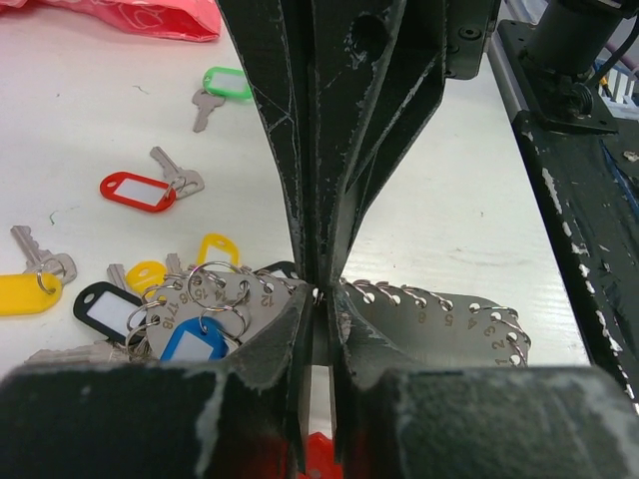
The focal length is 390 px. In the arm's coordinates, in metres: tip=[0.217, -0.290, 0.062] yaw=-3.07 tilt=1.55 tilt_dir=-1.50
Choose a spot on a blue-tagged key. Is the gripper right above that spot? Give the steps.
Blue-tagged key: at (190, 343)
Going straight down, the gripper lands at: (319, 288)
Gap right in the image: about -0.049 m
Gap up in the image: about -0.016 m
Image right, in the arm's axes = (cos(yaw), sin(yaw)) = (cos(-3.07), sin(-3.07)) = (-0.997, -0.072)
Image up, in the arm's axes = (-sin(yaw), cos(yaw)) = (0.072, -0.997)
Move = gap right * image right + gap up * image up = -0.049 * (-0.997, -0.072) + (-0.016) * (0.072, -0.997) = (0.048, 0.019) m
New position = tip + move = (0.217, -0.290) + (0.048, 0.019) = (0.265, -0.271) m
Distance to move = sqrt(0.048^2 + 0.019^2) = 0.052 m
Lined up (within 0.02 m)? 0.052 >= 0.02, so no
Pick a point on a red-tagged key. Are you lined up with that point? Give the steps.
Red-tagged key: at (150, 195)
Going straight down, the gripper lands at: (319, 288)
Gap right in the image: about -0.102 m
Gap up in the image: about 0.091 m
Image right, in the arm's axes = (cos(yaw), sin(yaw)) = (cos(-3.07), sin(-3.07)) = (-0.997, -0.072)
Image up, in the arm's axes = (-sin(yaw), cos(yaw)) = (0.072, -0.997)
Move = gap right * image right + gap up * image up = -0.102 * (-0.997, -0.072) + 0.091 * (0.072, -0.997) = (0.108, -0.083) m
New position = tip + move = (0.217, -0.290) + (0.108, -0.083) = (0.325, -0.373) m
Distance to move = sqrt(0.108^2 + (-0.083)^2) = 0.136 m
Lined up (within 0.02 m)? 0.136 >= 0.02, so no
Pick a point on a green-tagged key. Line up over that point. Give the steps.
Green-tagged key: at (225, 82)
Going straight down, the gripper lands at: (319, 288)
Gap right in the image: about -0.073 m
Gap up in the image: about 0.210 m
Image right, in the arm's axes = (cos(yaw), sin(yaw)) = (cos(-3.07), sin(-3.07)) = (-0.997, -0.072)
Image up, in the arm's axes = (-sin(yaw), cos(yaw)) = (0.072, -0.997)
Move = gap right * image right + gap up * image up = -0.073 * (-0.997, -0.072) + 0.210 * (0.072, -0.997) = (0.088, -0.204) m
New position = tip + move = (0.217, -0.290) + (0.088, -0.204) = (0.305, -0.494) m
Distance to move = sqrt(0.088^2 + (-0.204)^2) = 0.222 m
Lined up before the move (within 0.02 m)? 0.222 >= 0.02, so no
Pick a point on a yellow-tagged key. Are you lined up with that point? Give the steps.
Yellow-tagged key: at (147, 273)
Going straight down, the gripper lands at: (319, 288)
Gap right in the image: about -0.089 m
Gap up in the image: about 0.036 m
Image right, in the arm's axes = (cos(yaw), sin(yaw)) = (cos(-3.07), sin(-3.07)) = (-0.997, -0.072)
Image up, in the arm's axes = (-sin(yaw), cos(yaw)) = (0.072, -0.997)
Move = gap right * image right + gap up * image up = -0.089 * (-0.997, -0.072) + 0.036 * (0.072, -0.997) = (0.091, -0.029) m
New position = tip + move = (0.217, -0.290) + (0.091, -0.029) = (0.308, -0.319) m
Distance to move = sqrt(0.091^2 + (-0.029)^2) = 0.096 m
Lined up (within 0.02 m)? 0.096 >= 0.02, so no
